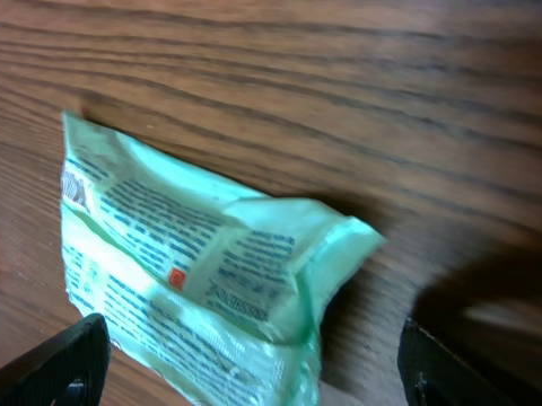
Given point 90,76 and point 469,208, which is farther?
point 90,76

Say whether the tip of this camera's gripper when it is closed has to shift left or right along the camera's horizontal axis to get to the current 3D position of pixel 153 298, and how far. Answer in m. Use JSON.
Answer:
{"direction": "left", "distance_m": 0.030}

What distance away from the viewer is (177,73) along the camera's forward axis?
117 millimetres

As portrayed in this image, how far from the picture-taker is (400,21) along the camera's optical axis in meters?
0.082

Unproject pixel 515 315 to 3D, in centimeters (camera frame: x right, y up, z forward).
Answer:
(5.7, -2.6, 8.8)

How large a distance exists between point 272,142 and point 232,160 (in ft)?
0.054

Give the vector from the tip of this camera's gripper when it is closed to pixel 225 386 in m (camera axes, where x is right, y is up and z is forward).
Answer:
(-0.007, -0.014, 0.001)

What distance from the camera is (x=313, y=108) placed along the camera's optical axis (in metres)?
0.098

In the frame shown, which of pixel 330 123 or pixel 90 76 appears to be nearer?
pixel 330 123

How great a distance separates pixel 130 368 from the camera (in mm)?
187

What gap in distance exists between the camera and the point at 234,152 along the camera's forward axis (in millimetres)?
115

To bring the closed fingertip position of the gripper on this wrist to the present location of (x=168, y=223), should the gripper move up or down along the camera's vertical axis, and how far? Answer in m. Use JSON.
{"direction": "up", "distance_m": 0.028}

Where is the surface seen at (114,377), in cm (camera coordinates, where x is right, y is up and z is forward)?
(-8.7, -9.7, 19.9)

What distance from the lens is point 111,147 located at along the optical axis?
0.439 ft

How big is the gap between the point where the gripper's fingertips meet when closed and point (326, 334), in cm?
3.3

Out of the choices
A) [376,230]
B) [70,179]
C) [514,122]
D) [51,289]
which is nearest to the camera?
[514,122]

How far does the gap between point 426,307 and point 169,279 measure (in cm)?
7.1

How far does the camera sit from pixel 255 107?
0.350 ft

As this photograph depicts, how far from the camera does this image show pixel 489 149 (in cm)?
8.1

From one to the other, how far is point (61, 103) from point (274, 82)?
0.346ft

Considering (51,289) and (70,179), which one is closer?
(70,179)

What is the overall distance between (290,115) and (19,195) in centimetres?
17.4

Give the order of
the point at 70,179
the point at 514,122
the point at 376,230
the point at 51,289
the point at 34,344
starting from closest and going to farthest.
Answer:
the point at 514,122 → the point at 376,230 → the point at 70,179 → the point at 51,289 → the point at 34,344

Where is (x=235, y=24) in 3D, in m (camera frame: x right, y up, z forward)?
(-0.010, 0.050, 0.102)

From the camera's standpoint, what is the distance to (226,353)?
93 mm

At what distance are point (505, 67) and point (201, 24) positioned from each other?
0.261 ft

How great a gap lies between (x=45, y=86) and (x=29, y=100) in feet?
0.055
